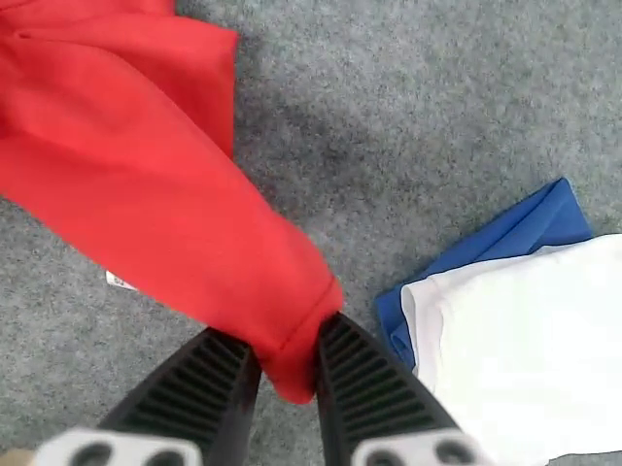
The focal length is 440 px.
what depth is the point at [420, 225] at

30.4 cm

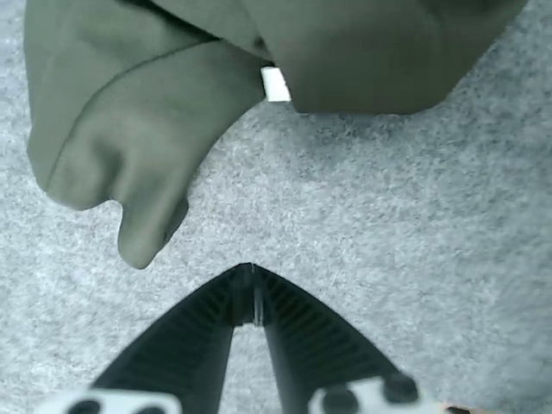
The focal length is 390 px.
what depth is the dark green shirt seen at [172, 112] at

12.7 cm

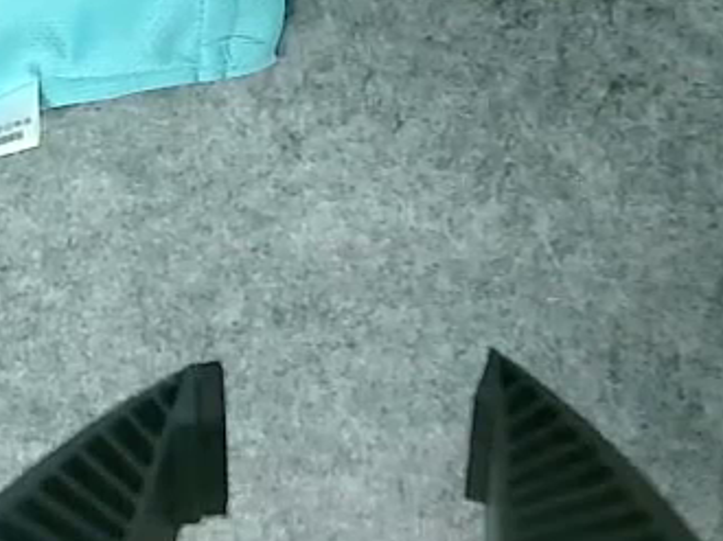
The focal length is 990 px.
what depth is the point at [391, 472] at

22.8 cm

